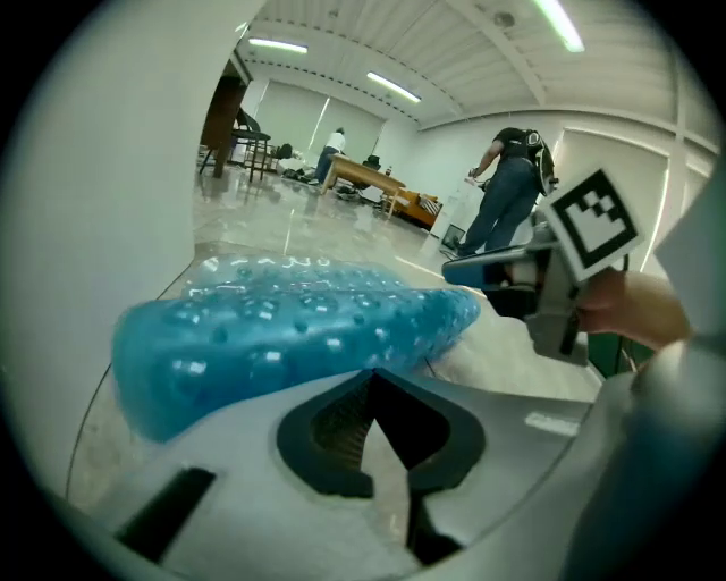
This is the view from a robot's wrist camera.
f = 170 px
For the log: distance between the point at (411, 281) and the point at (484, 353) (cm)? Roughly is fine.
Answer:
About 24 centimeters
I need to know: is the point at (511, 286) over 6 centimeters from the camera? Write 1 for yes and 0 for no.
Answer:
1
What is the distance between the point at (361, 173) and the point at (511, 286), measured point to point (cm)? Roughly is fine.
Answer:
About 201 centimeters
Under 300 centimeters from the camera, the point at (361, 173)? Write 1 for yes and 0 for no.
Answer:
1
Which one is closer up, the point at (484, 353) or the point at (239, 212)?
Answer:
The point at (484, 353)
